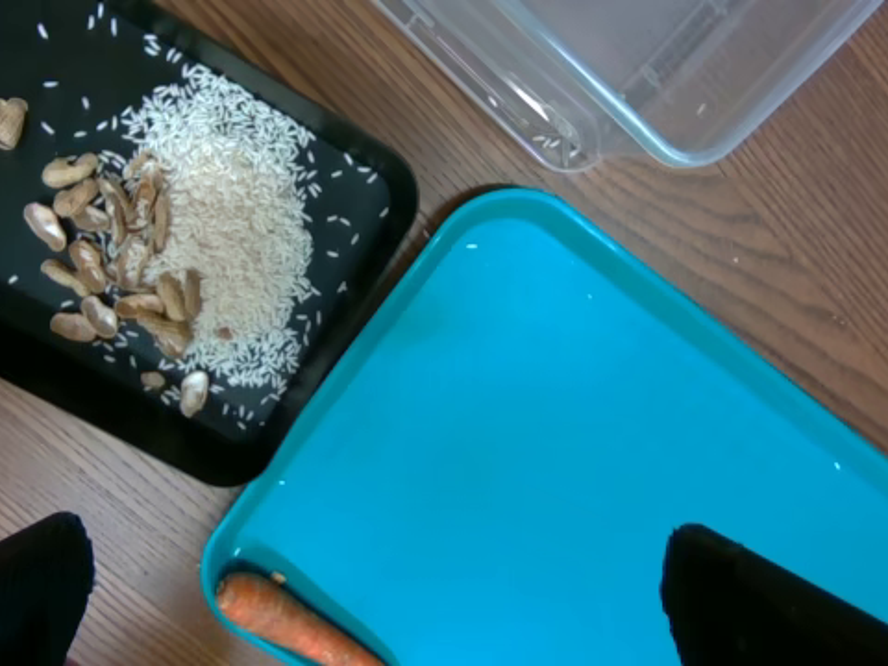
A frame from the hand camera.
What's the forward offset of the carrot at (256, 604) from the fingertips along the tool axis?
16.0 cm.

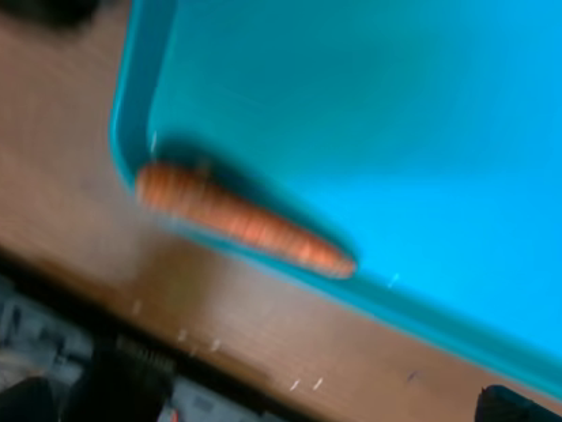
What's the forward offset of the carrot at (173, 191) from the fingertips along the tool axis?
13.6 cm.

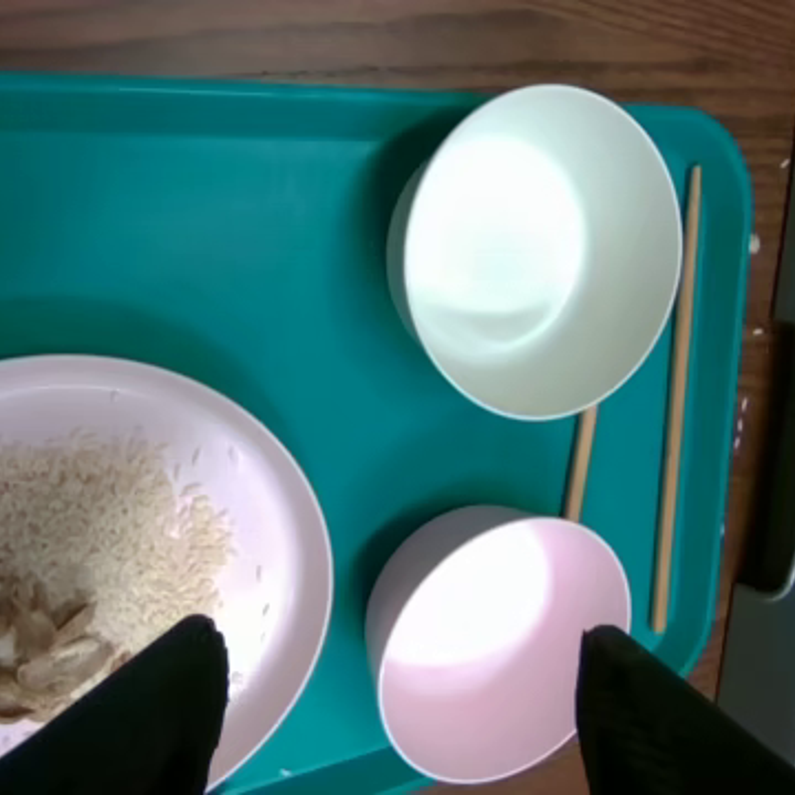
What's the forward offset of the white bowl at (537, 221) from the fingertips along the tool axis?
23.3 cm.

